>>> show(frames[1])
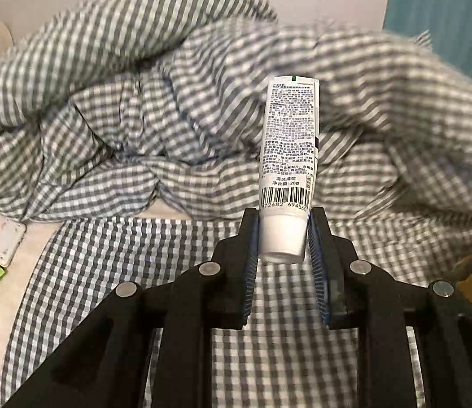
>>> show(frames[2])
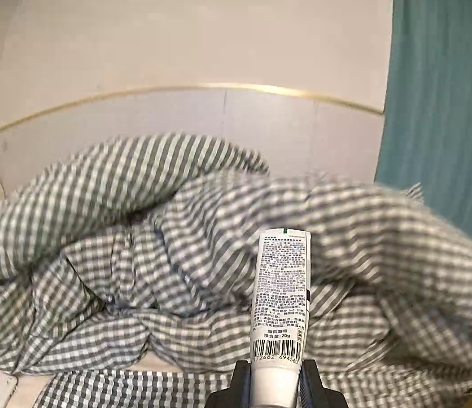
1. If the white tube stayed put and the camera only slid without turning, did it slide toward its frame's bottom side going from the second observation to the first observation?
yes
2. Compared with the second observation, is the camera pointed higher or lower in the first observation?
lower
